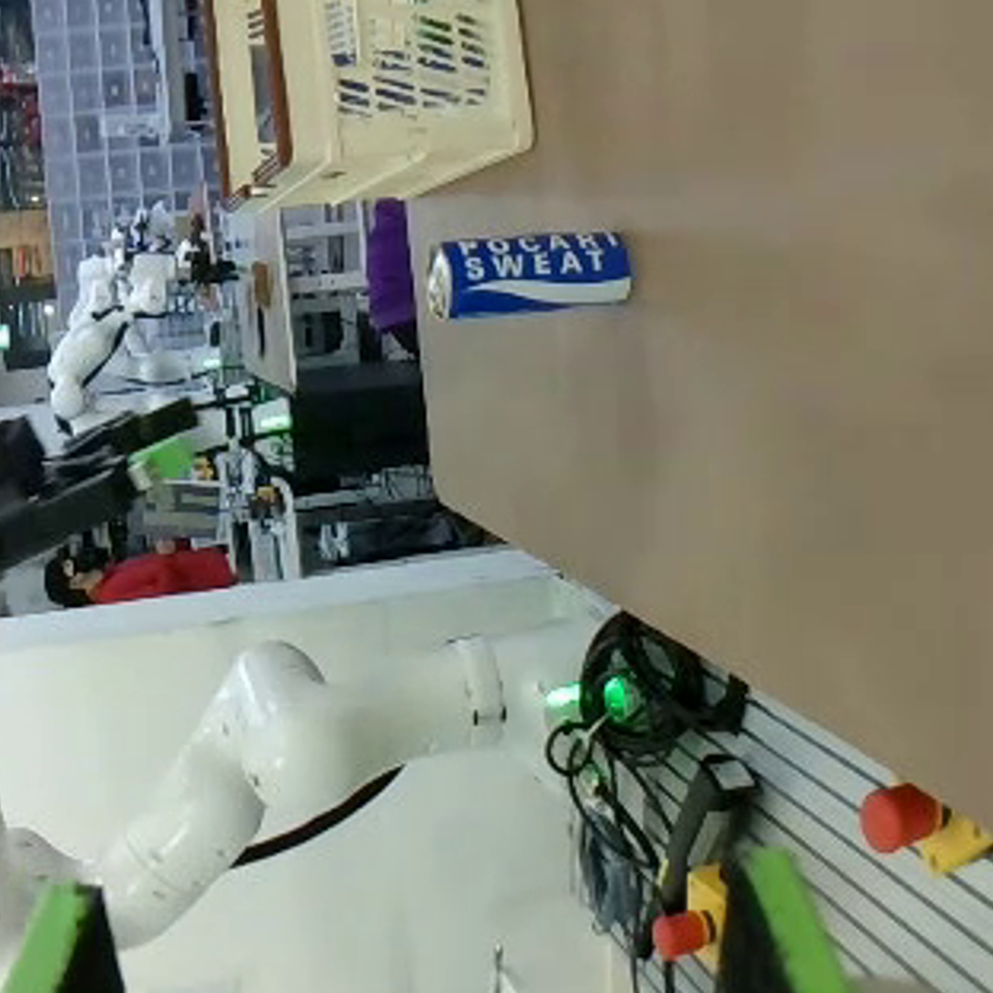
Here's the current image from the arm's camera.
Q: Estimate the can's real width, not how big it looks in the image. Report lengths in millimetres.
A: The estimated width of the can is 50 mm.
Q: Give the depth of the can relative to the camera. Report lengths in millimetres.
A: The distance from the camera to the can is 721 mm.
